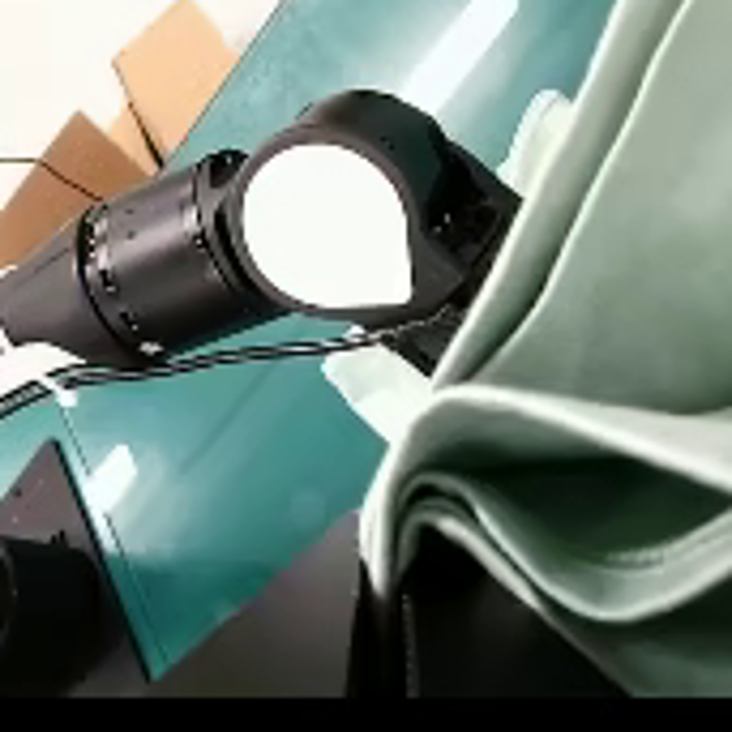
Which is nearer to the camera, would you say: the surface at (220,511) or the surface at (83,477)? surface at (220,511)
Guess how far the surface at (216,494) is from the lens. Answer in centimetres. 62.8
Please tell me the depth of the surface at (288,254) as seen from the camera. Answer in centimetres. 33.4
